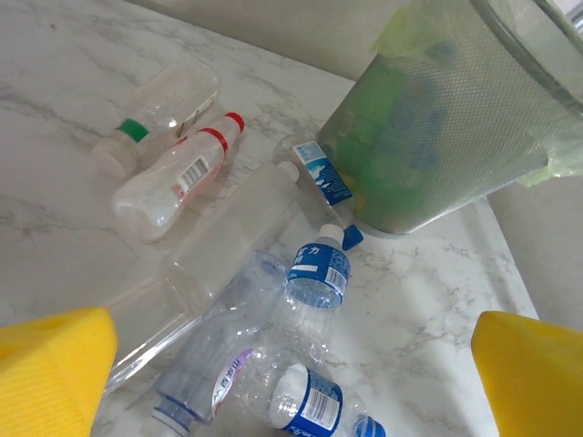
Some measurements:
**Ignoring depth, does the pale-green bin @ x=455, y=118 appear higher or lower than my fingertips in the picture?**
higher

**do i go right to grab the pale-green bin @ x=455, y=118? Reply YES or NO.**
YES

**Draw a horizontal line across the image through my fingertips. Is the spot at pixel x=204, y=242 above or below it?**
above

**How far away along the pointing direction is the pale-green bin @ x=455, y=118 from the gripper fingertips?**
10.8 in

